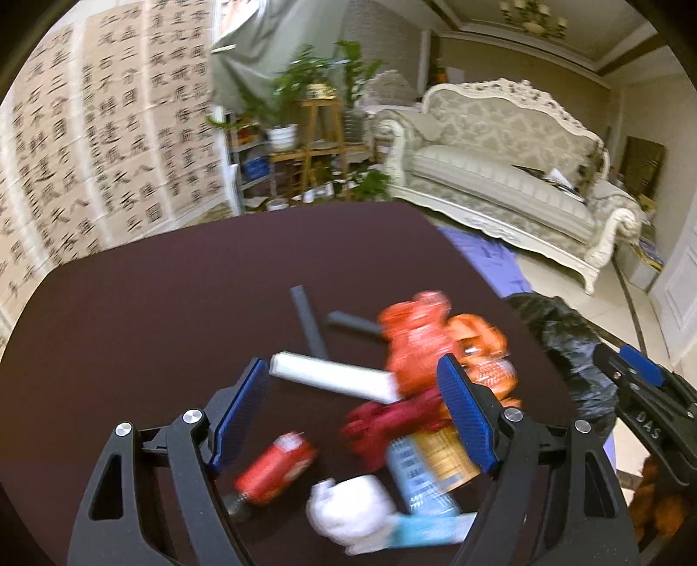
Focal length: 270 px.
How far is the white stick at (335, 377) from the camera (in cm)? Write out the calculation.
Actual size ≈ 2.2 cm
Edge pixels: (332, 392), (339, 362)
Size in the image = √((339 − 332)² + (392 − 362)²) = 31 px
Depth = focal length × actual size ÷ size in the image = 270 × 2.2 ÷ 31 = 19.2 cm
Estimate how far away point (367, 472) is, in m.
0.140
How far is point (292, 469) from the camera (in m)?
0.125
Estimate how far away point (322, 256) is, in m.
0.304
